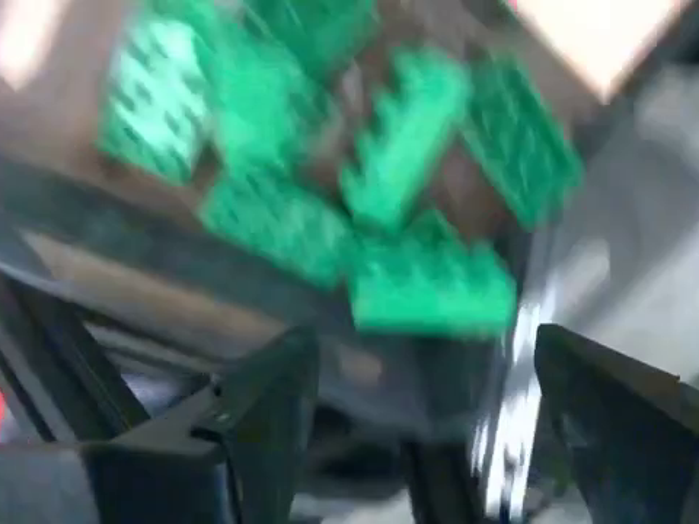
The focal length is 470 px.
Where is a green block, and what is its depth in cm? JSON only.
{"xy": [524, 153], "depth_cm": 19.6}
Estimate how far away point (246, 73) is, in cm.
16.1
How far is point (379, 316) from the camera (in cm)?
19.7
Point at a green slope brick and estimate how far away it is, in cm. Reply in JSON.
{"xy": [271, 217], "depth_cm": 19.6}
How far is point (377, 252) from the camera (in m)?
0.204
